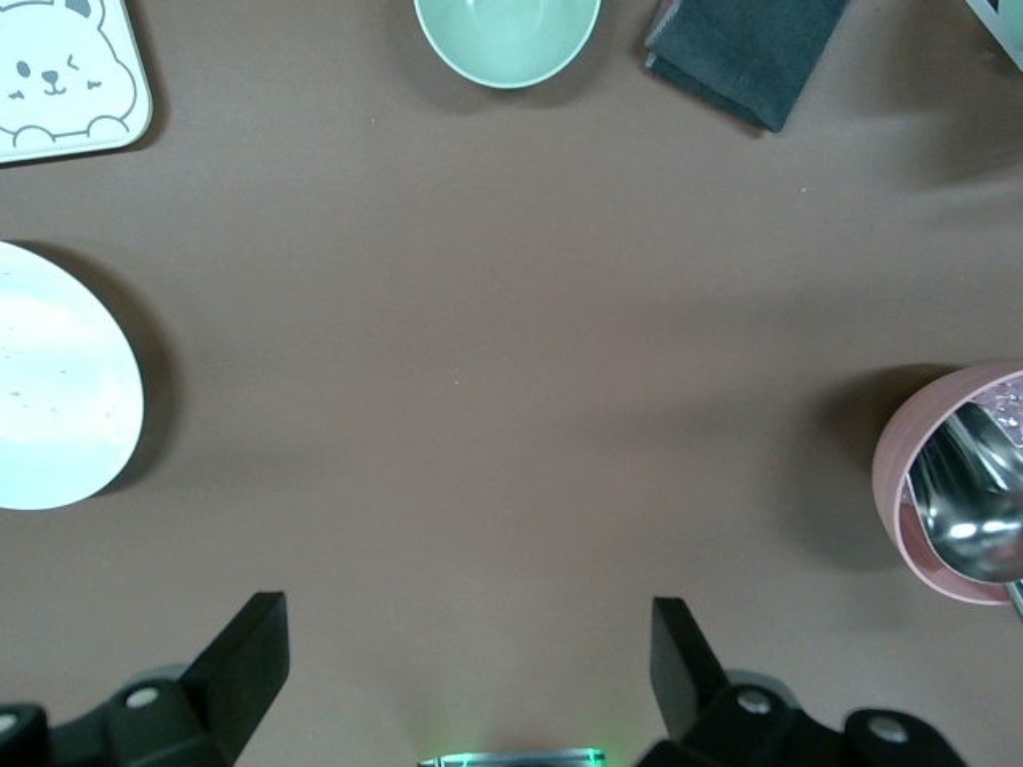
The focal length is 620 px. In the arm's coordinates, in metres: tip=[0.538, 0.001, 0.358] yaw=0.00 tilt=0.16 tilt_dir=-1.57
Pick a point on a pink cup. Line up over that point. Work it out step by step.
Pink cup: at (924, 411)
Going straight down, the gripper lands at: (496, 338)
Error right in the picture ≈ 0.325 m
Error up in the picture ≈ -0.048 m
Picture right, in the arm's axes = (cos(yaw), sin(yaw)) = (cos(0.00), sin(0.00)) = (1.000, 0.000)
Picture up, in the arm's axes = (-sin(yaw), cos(yaw)) = (0.000, 1.000)
Move = error right × picture right + error up × picture up = 0.325 × (1.000, 0.000) + (-0.048) × (0.000, 1.000) = (0.325, -0.048) m
New position = tip + move = (0.538, 0.001) + (0.325, -0.048) = (0.863, -0.047) m
Length of the move = √(0.325² + (-0.048)²) = 0.329 m
Lined up to begin with (within 0.02 m)? 0.329 ≥ 0.02, so no
